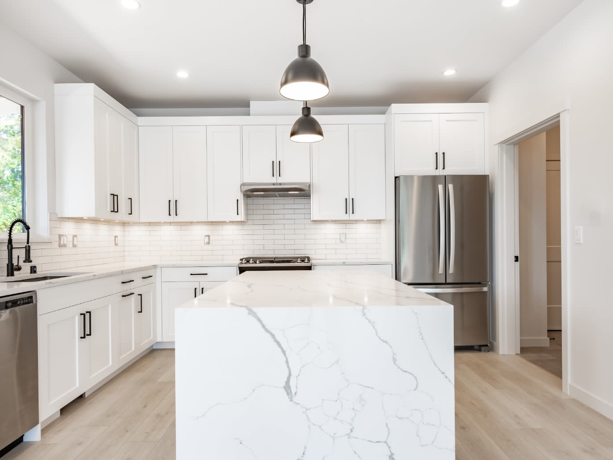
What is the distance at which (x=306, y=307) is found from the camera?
5.23 feet

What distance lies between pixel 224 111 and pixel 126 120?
119 cm

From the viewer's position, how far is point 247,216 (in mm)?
4882

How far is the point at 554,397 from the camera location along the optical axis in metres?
2.95

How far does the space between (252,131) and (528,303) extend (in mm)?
3510

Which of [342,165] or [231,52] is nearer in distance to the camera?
[231,52]

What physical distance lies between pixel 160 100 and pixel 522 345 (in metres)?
4.83

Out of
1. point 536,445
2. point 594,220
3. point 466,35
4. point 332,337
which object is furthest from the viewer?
point 466,35

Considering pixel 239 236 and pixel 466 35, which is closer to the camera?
pixel 466 35

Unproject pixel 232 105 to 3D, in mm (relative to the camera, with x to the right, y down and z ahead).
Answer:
(-896, -1506, 4907)

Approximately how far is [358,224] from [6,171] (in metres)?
3.43

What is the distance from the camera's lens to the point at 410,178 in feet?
13.4

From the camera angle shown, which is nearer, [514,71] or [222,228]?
[514,71]

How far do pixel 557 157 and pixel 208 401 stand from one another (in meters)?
4.90

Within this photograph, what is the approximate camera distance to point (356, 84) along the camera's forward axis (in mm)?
4233

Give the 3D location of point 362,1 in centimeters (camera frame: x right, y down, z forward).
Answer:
(37, -151, 268)

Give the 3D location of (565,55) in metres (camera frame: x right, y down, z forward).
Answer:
(1.89, -1.27, 2.96)

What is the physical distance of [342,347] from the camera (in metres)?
1.60

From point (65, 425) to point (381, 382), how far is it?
2.20 meters

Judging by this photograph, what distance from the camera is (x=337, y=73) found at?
392 centimetres

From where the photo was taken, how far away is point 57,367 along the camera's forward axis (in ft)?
8.65

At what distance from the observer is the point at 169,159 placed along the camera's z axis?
456 cm

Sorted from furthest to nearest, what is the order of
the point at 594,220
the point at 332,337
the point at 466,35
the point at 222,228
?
1. the point at 222,228
2. the point at 466,35
3. the point at 594,220
4. the point at 332,337
